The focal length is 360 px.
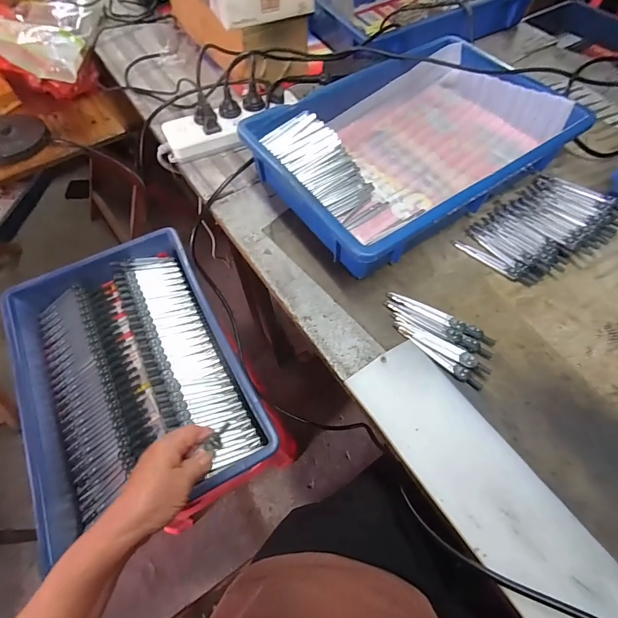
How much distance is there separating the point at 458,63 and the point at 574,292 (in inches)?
16.58

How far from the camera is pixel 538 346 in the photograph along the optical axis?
412 millimetres

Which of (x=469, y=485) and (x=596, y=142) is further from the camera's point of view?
(x=596, y=142)

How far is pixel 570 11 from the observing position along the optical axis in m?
0.986

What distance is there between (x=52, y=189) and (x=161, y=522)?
1483mm

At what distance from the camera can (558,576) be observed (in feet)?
0.981

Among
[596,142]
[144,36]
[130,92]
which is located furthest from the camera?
[144,36]

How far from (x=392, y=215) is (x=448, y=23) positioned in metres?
0.408

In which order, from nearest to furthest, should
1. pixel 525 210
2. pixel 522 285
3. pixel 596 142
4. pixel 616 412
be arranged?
pixel 616 412 < pixel 522 285 < pixel 525 210 < pixel 596 142

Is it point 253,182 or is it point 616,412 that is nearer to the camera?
point 616,412

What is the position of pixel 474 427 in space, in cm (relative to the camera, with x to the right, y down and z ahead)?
(16.7, 12.0, 36.1)

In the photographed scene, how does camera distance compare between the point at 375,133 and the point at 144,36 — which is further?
the point at 144,36

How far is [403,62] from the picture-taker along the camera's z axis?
1.892ft

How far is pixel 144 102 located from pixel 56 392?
51.1 cm

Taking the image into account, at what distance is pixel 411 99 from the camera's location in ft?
2.009

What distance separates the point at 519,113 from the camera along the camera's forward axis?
0.554m

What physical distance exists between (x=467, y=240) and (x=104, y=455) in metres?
0.573

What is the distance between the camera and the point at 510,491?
0.330 metres

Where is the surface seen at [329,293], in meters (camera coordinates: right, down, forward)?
(0.026, -0.020, 0.451)

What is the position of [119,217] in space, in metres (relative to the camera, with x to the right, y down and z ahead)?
(-0.629, -0.304, 1.183)

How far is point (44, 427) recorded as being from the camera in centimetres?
48.1

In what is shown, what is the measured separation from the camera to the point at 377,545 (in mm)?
382

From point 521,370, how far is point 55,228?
1573 mm
